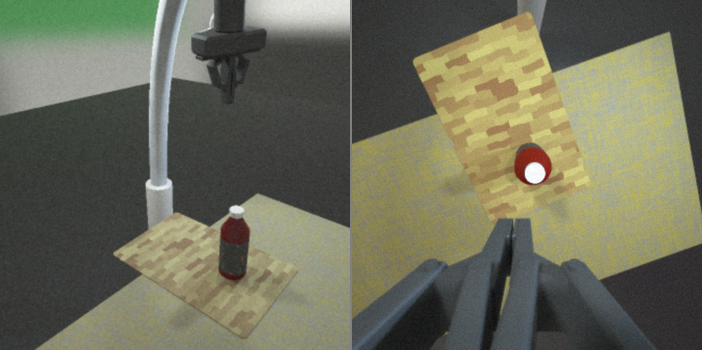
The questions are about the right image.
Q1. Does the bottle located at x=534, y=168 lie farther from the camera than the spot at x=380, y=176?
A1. No.

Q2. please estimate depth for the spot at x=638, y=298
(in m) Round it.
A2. Roughly 1.50m.

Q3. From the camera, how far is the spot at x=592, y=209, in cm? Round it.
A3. Roughly 54cm.

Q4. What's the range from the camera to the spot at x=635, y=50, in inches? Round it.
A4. Roughly 18in.

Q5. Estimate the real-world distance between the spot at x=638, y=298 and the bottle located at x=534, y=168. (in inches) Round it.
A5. Roughly 64in.

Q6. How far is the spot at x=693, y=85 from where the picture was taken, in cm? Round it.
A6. Roughly 120cm.

